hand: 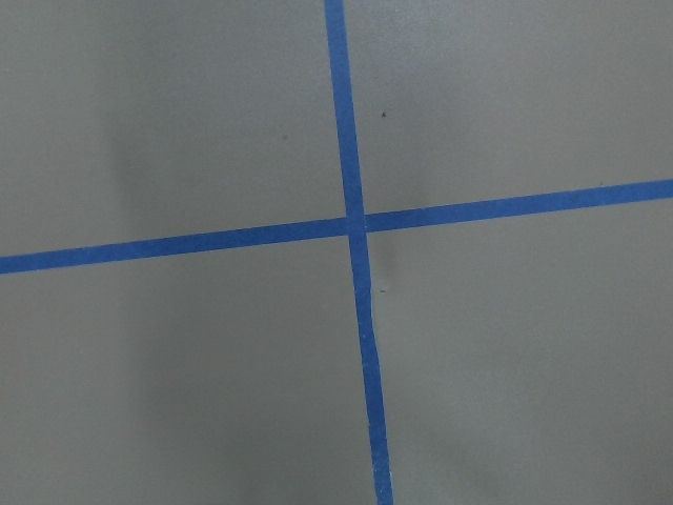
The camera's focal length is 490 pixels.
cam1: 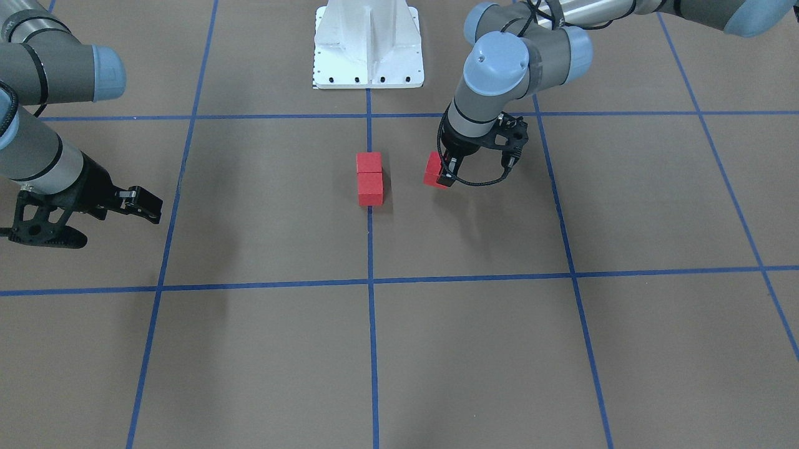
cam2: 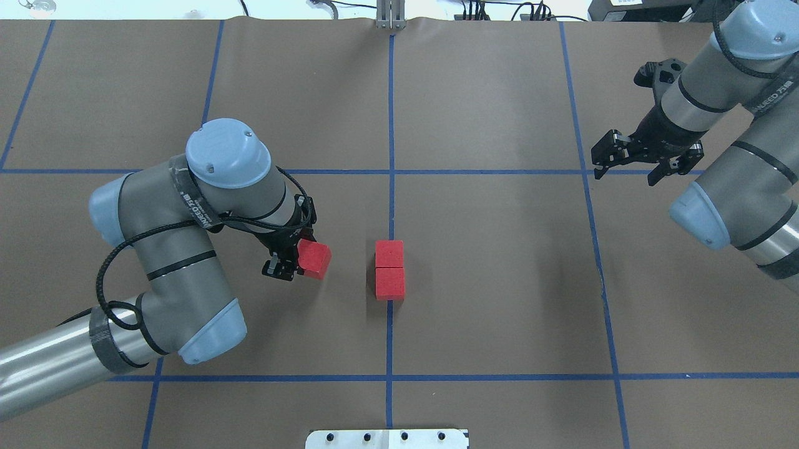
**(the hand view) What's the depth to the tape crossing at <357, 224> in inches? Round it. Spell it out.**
Eleven inches.

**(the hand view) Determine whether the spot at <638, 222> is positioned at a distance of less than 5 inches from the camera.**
No.

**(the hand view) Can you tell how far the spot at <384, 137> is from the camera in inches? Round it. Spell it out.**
Eleven inches.

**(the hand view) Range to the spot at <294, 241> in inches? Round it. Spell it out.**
Eleven inches.

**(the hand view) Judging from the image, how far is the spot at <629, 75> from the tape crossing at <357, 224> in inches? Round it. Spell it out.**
Seven inches.

